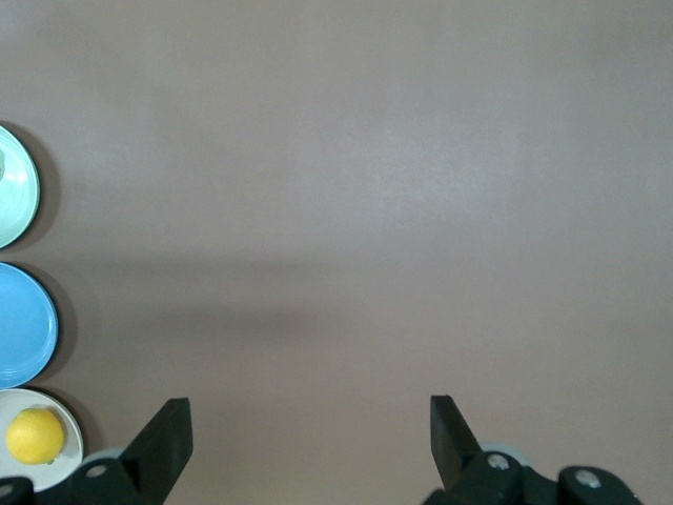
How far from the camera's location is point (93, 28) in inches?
22.71

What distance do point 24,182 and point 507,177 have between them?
697 millimetres

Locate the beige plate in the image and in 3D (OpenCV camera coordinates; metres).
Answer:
[73,426], at (-0.405, 0.263, 0.614)

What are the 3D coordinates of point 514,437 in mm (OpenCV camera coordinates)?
(269, 280, 618)

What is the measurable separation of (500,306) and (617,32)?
1.363 feet

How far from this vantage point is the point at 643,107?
1.866 feet

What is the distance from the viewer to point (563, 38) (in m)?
0.562

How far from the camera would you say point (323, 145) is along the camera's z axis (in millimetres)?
585

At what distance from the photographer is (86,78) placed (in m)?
0.583

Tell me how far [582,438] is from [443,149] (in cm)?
48.6

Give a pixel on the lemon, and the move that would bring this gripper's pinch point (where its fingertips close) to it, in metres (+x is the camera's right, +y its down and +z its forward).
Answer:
(34, 436), offset (-0.430, 0.204, 0.420)

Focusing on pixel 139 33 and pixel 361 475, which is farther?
pixel 361 475

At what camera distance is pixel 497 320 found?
0.603 metres

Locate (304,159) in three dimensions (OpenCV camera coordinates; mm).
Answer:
(-50, -137, 587)

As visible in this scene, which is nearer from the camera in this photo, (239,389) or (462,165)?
(462,165)

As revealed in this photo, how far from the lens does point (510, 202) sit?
1.923ft

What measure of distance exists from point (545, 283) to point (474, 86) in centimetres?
30.2

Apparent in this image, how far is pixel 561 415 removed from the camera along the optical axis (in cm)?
61.4
